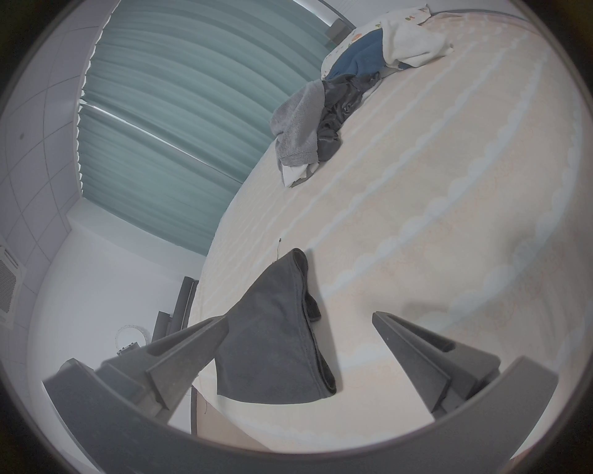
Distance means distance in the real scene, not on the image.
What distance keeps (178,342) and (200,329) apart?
0.01 m

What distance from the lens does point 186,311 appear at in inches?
76.00

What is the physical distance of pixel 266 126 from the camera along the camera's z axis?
1.27 meters

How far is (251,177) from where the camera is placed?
1125 mm

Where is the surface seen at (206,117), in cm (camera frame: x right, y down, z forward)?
(-82.3, -109.2, 112.5)

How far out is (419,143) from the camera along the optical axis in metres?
0.14

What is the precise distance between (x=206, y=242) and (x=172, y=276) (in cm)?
82.7

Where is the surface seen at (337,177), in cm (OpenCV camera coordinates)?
(6.6, -9.7, 24.9)

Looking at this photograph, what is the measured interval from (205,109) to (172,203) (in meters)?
1.26

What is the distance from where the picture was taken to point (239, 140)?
1.34 metres

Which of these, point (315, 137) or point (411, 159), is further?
point (315, 137)

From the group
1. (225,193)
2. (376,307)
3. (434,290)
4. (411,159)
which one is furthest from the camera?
(225,193)

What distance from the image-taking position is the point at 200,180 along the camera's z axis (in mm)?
1596

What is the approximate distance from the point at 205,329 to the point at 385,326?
95 mm

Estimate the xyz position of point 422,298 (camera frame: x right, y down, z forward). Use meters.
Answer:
(0.094, 0.046, 0.097)

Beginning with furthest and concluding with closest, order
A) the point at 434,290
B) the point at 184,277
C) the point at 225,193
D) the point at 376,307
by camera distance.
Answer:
the point at 184,277
the point at 225,193
the point at 376,307
the point at 434,290

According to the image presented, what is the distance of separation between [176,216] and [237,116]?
156.3 cm

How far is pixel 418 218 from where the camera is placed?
0.12 metres

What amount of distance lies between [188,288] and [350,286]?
2725mm

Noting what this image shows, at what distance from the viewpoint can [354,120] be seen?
0.28 metres

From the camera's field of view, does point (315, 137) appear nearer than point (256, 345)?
No

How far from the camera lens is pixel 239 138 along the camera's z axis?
52.18 inches

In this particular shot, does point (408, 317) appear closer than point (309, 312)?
Yes
